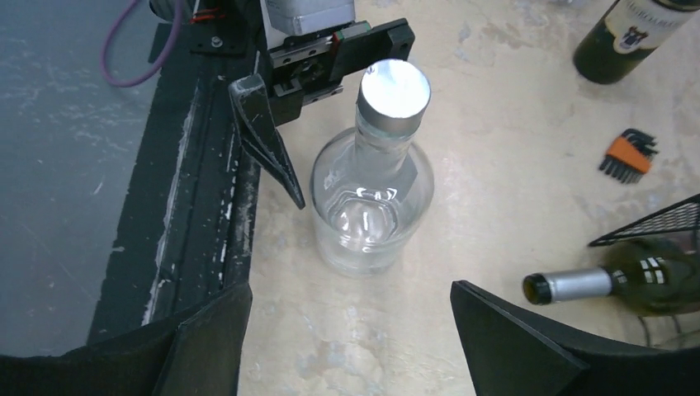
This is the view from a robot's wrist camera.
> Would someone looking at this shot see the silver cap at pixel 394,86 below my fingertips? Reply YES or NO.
NO
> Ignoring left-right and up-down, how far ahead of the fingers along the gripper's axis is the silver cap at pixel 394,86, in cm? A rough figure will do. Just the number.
7
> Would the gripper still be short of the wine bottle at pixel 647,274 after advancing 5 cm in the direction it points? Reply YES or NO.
YES
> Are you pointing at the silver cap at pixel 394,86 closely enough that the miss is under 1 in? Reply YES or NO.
NO
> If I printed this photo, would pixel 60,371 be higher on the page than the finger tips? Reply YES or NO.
NO
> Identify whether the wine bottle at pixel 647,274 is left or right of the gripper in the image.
right
